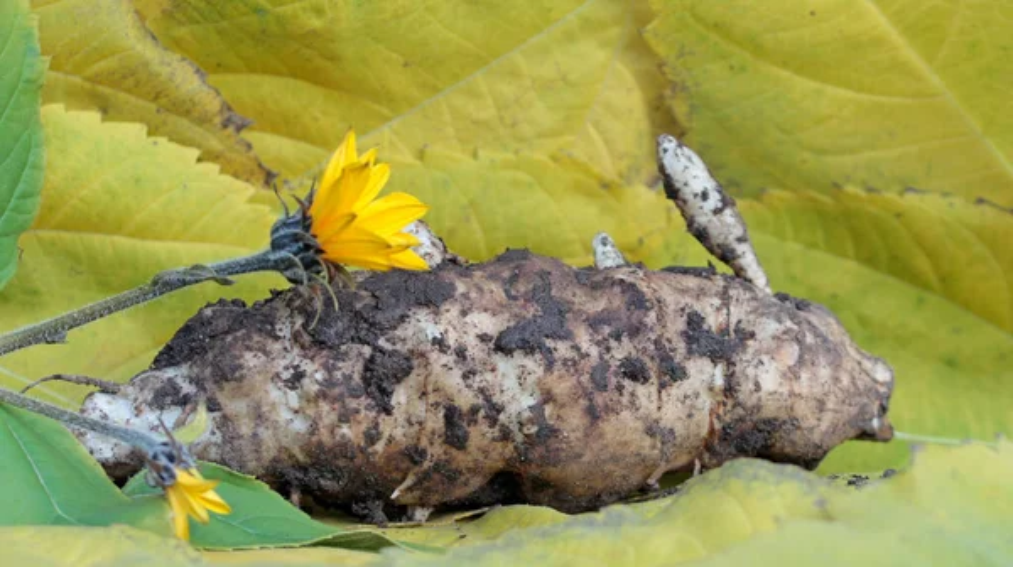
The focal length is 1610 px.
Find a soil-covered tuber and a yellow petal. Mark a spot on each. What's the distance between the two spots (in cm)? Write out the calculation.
Soil-covered tuber: pixel (509, 383), depth ≈ 31.4 cm
Yellow petal: pixel (340, 193), depth ≈ 28.7 cm
Difference in the image plane ≈ 4.7 cm
Depth difference = 31.4 − 28.7 = 2.7 cm
Distance = √(difference in the image plane² + depth difference²) = √(4.7² + 2.7²) = 5.4 cm
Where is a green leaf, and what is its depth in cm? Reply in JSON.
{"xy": [259, 517], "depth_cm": 28.9}
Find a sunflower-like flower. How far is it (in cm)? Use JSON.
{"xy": [353, 216], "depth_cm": 28.3}
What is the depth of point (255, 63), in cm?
38.4
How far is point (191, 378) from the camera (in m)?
0.315
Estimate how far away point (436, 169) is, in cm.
38.0
